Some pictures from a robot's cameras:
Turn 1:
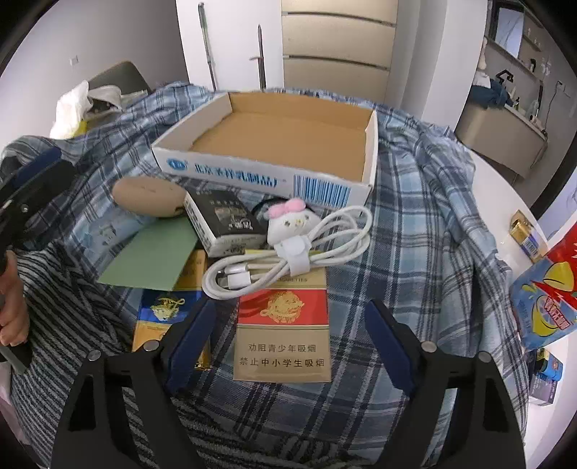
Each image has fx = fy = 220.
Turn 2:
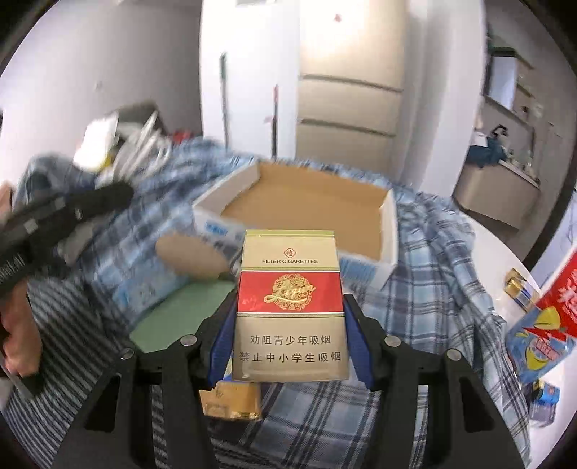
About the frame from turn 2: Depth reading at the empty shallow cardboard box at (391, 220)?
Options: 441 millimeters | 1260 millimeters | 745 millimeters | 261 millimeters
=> 261 millimeters
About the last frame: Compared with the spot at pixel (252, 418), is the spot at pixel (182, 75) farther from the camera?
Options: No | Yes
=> Yes
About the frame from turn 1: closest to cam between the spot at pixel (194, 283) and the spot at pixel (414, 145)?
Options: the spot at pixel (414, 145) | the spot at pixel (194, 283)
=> the spot at pixel (194, 283)
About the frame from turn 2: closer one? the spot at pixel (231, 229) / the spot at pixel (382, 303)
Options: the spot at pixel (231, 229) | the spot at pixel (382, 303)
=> the spot at pixel (382, 303)
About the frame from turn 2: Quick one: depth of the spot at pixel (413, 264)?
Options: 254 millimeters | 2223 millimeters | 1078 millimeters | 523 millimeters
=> 254 millimeters
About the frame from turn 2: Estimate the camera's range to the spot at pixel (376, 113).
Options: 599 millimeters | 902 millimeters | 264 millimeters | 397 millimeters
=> 902 millimeters
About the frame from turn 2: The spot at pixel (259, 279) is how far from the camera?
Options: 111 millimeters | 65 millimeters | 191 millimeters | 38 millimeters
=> 111 millimeters
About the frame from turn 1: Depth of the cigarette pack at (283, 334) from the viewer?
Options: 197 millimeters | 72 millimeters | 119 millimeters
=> 119 millimeters
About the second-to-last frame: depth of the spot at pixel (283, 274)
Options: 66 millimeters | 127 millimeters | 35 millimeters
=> 127 millimeters
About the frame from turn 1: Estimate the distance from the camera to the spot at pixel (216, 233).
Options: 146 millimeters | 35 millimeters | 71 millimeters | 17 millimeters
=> 146 millimeters
